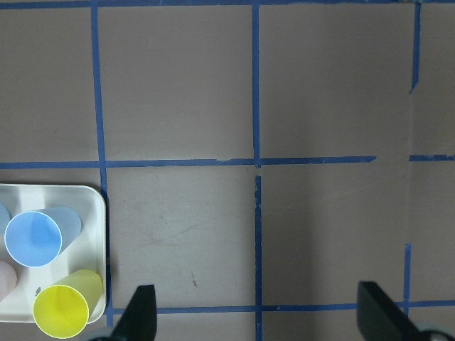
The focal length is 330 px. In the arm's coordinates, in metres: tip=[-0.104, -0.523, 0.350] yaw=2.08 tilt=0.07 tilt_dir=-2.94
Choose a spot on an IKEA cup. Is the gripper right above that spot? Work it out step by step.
IKEA cup: pixel (38, 234)
Where the gripper would land: (234, 197)
Offset right in the image ≈ -0.289 m
Offset up in the image ≈ -0.046 m
Image right, in the arm's axes = (cos(yaw), sin(yaw)) = (cos(2.08), sin(2.08)) = (-0.487, 0.873)
Image up, in the arm's axes = (-sin(yaw), cos(yaw)) = (-0.873, -0.487)
Move = offset right × image right + offset up × image up = -0.289 × (-0.487, 0.873) + (-0.046) × (-0.873, -0.487) = (0.181, -0.230) m
Goal = tip + move = (-0.104, -0.523) + (0.181, -0.230) = (0.077, -0.753) m
Length of the move = √(0.181² + (-0.230)²) = 0.293 m
Lined up (within 0.02 m)? 0.293 ≥ 0.02, so no
